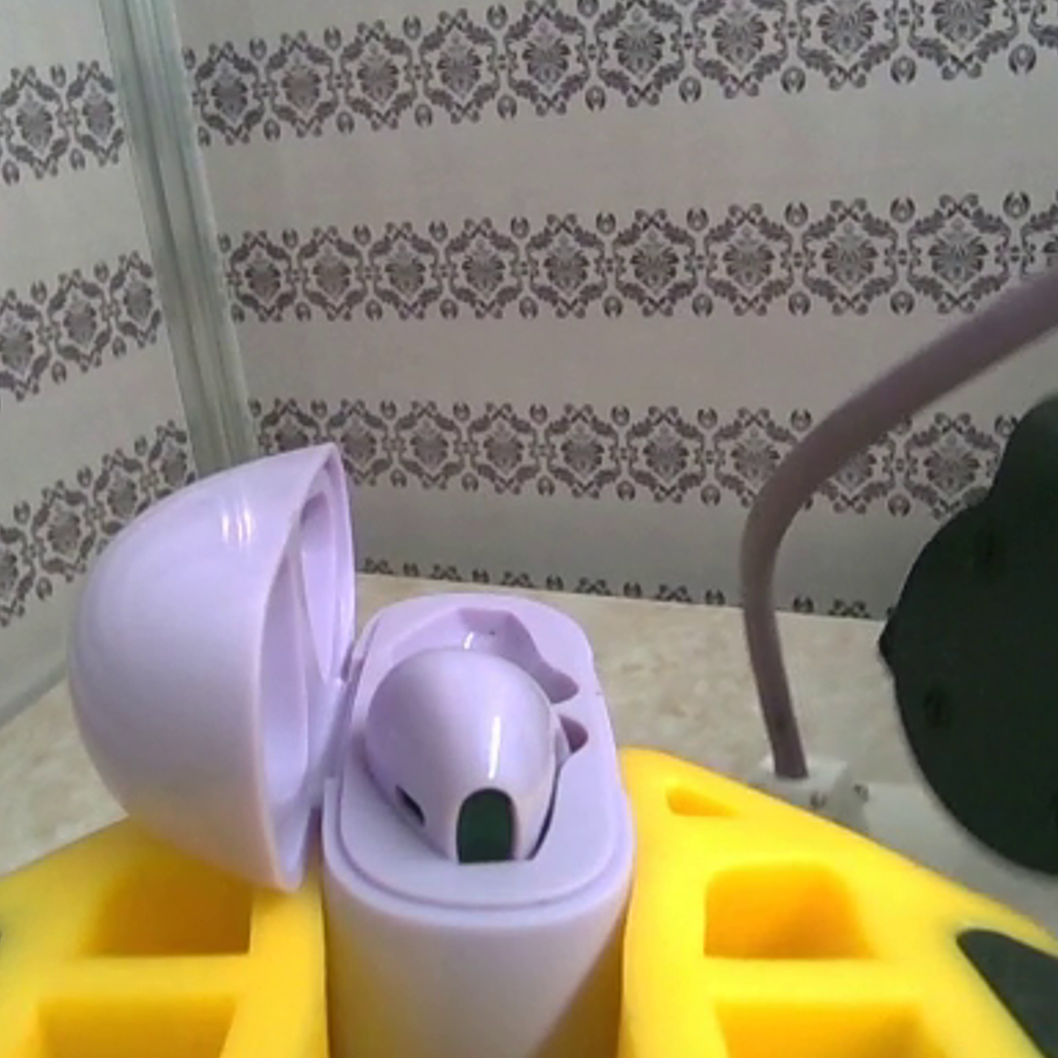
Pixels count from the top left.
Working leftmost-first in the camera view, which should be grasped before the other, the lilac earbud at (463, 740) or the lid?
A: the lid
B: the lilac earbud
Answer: A
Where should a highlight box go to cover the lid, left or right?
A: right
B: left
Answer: B
